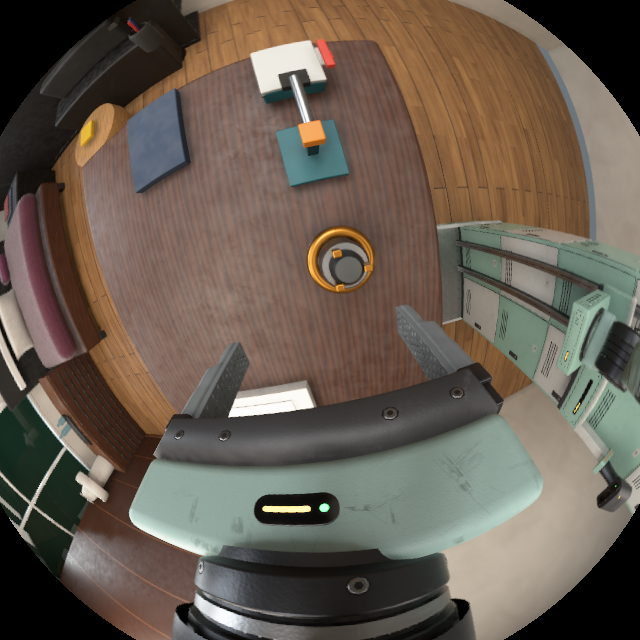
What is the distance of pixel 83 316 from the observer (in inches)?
42.43

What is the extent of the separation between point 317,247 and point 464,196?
1259 millimetres

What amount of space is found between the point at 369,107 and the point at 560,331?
34.12 inches

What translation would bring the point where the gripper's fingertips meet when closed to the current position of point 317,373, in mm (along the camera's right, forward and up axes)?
(-5, 430, -131)

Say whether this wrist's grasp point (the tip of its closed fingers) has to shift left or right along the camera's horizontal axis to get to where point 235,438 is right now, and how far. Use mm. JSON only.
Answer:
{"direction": "left", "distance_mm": 24}

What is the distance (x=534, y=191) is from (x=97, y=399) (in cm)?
439.6

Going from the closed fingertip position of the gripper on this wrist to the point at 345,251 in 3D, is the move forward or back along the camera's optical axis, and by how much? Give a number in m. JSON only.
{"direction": "forward", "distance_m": 0.170}

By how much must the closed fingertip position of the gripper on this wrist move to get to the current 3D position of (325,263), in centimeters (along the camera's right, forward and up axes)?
(1.0, 20.0, 10.4)

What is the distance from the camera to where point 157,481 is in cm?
4.1

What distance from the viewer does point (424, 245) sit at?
44.9 cm

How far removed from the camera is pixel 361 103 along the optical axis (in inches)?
12.21

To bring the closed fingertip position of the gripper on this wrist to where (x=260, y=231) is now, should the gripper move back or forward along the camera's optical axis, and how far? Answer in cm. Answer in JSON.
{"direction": "forward", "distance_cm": 27.8}

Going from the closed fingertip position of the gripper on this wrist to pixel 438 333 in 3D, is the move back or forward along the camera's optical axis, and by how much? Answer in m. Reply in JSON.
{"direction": "back", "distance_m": 0.050}

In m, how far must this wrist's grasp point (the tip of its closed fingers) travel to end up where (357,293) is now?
0.359

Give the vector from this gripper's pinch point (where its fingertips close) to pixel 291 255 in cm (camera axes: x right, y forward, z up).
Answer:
(-5.9, 30.2, 14.8)

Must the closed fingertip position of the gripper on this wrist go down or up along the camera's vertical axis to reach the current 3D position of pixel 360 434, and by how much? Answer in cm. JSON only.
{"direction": "down", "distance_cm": 1.7}

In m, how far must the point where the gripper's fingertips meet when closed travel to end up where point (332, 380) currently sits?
0.469

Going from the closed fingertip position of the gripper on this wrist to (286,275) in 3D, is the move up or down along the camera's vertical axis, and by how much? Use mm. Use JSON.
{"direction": "up", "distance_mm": 108}

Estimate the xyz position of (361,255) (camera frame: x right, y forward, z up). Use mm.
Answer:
(68, 348, 105)

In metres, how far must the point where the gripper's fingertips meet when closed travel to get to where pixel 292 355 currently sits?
0.417
